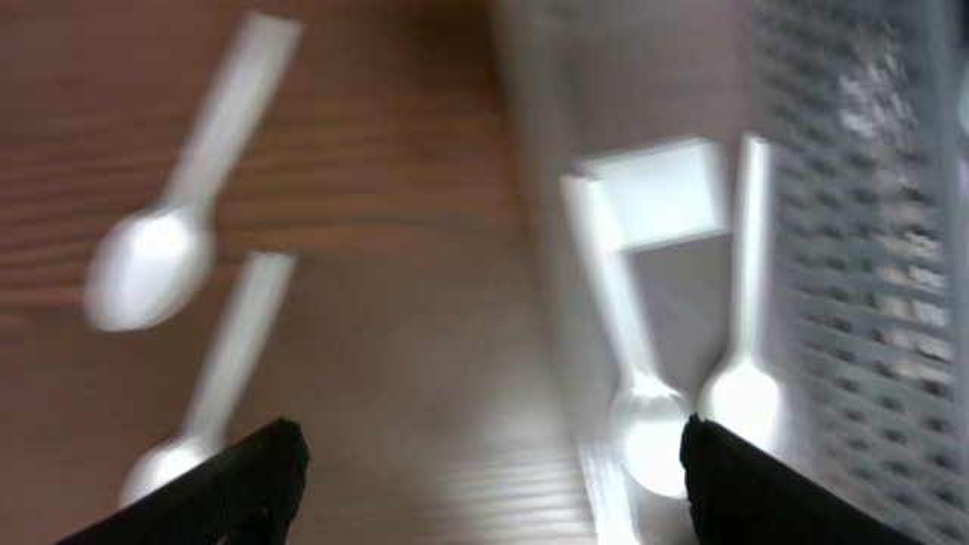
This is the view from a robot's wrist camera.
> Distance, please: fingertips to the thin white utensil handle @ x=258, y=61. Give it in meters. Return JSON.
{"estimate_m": 0.223}
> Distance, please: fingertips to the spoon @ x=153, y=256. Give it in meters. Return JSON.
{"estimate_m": 0.217}
